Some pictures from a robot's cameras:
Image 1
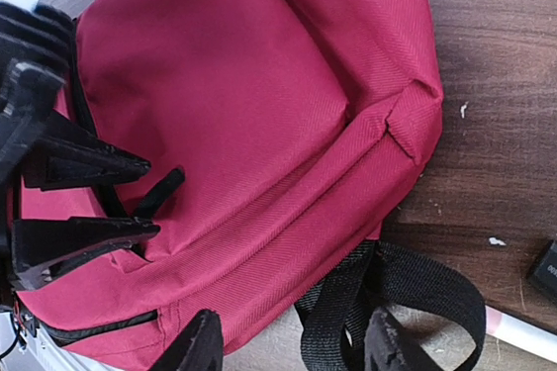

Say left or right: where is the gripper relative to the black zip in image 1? right
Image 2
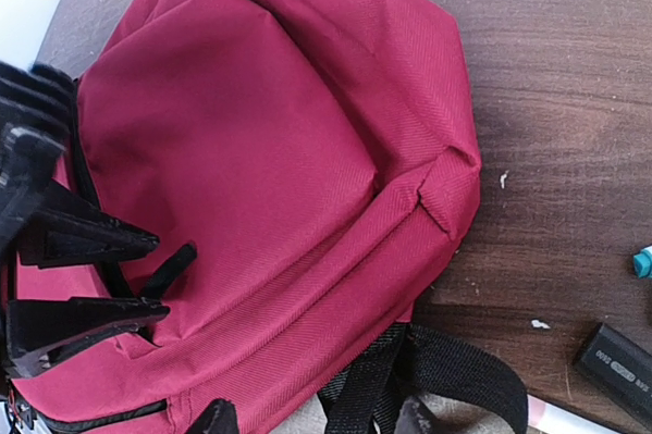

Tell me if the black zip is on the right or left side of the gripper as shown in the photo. left
